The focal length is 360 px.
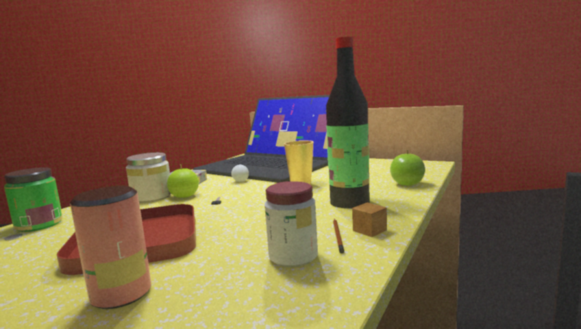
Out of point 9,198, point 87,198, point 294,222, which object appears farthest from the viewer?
point 9,198

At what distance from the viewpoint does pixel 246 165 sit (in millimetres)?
1050

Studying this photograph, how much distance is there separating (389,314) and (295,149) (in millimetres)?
776

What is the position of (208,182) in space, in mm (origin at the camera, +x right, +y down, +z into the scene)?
(-209, 46, 926)

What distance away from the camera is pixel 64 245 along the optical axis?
51.7 cm

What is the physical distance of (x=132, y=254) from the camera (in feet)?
1.287

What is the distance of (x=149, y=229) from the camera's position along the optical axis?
61.2cm

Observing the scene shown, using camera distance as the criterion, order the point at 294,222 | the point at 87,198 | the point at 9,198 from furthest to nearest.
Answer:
the point at 9,198
the point at 294,222
the point at 87,198

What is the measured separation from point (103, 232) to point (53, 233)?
0.349 meters

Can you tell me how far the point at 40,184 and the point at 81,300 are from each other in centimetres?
33.1

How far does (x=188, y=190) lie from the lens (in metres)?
0.779

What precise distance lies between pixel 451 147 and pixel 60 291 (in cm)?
97.1

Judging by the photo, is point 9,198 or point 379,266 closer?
point 379,266

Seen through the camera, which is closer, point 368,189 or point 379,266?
point 379,266

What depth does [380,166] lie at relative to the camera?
0.976 meters

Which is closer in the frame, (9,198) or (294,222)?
(294,222)

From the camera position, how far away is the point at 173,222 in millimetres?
641

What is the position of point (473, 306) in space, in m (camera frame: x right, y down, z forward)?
(0.826, 0.640, 1.637)

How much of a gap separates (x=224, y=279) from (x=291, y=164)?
1.355 feet

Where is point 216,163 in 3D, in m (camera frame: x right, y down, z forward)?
(-0.227, -0.003, 1.111)

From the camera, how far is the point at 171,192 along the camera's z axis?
78.2 centimetres

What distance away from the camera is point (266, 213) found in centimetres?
45.8

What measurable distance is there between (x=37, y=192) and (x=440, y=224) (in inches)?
40.06
